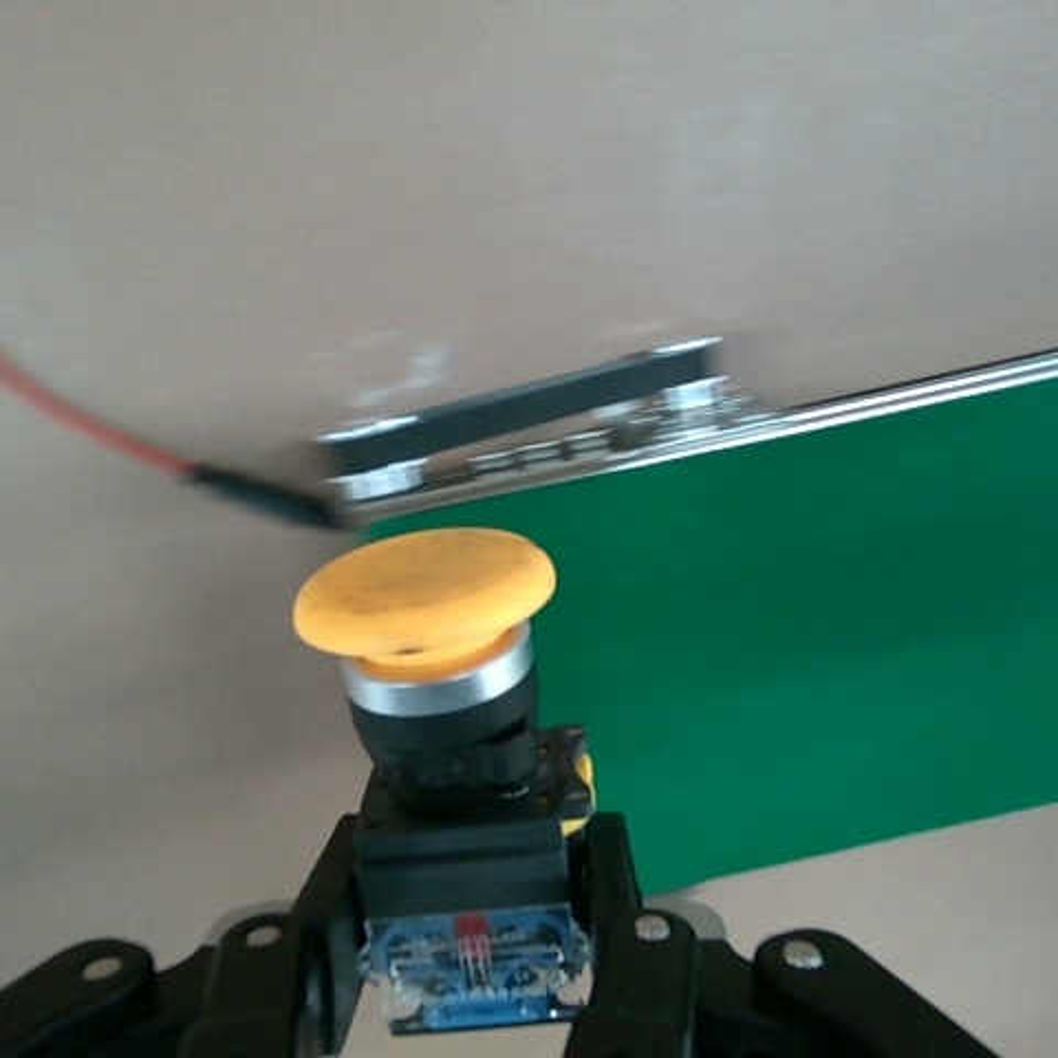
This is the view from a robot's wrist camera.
1. Before I do anything, I need to know how wide the yellow-capped button is. I need it in inches.
I'd estimate 1.4 in.
2. At what distance from the camera does the yellow-capped button appear, in inches?
Close to 4.5 in.
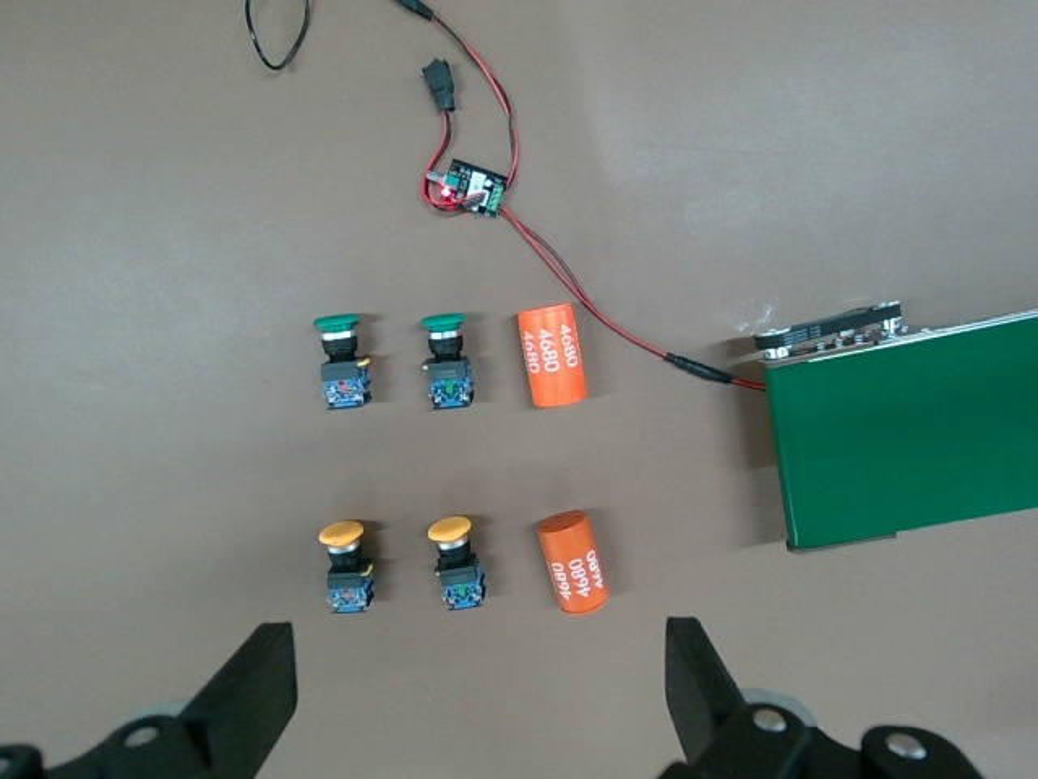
3. Before I do anything, I need to know how wide the orange cylinder at (568, 539) is. I need it in inches.
I'd estimate 1.8 in.
4. At what distance from the camera does the green-capped button at (441, 323) appear, in inches?
Close to 20.3 in.
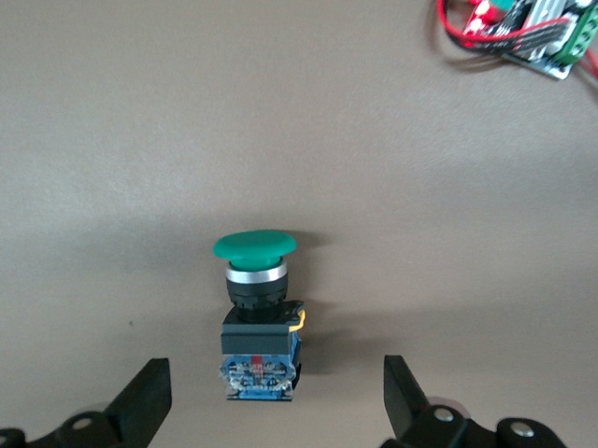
5. At what distance from the camera does the green-capped button at (252, 251) appear, in inches?
Close to 6.4 in.
